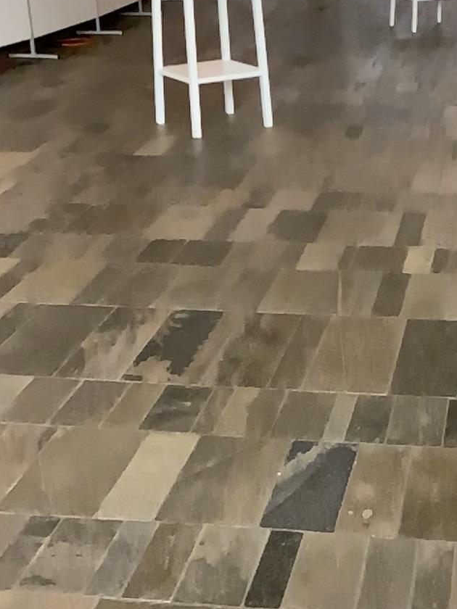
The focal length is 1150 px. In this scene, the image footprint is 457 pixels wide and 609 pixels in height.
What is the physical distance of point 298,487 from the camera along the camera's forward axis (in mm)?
2813

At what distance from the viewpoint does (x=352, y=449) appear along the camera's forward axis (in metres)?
2.98

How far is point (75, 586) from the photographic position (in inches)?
98.0

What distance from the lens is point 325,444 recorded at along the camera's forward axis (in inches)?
119

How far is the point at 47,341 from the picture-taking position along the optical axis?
3773 mm

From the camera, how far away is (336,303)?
395cm

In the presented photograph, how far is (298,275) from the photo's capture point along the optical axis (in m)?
4.21
